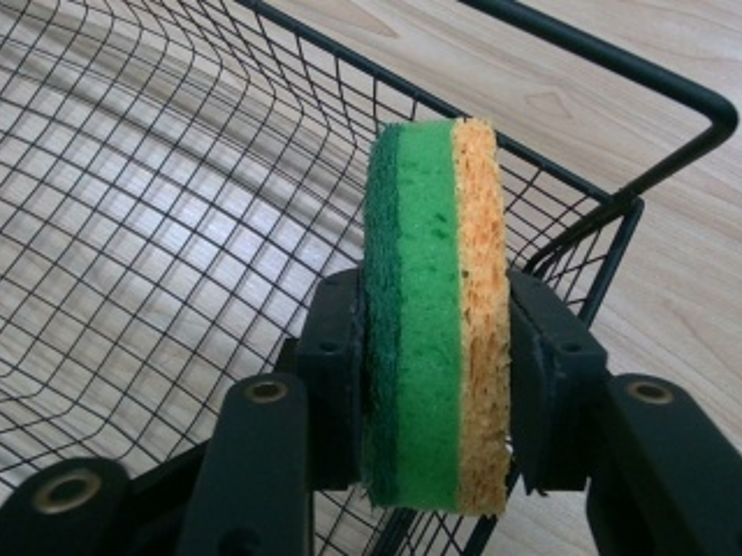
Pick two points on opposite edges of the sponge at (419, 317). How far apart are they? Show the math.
Actual size ≈ 2.3 cm
Edge pixels: (369, 317), (506, 317)
Apparent size = 506 - 369 = 137 px
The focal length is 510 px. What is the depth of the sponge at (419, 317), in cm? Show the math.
Distance = focal length × actual size / apparent size = 510 × 2.3 / 137 = 8.6 cm
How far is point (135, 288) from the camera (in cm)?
19.4
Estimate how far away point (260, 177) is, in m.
0.205
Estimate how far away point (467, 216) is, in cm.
8.5
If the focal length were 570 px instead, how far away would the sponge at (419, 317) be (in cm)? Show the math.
Distance = focal length × actual size / apparent size = 570 × 2.3 / 137 = 9.6 cm
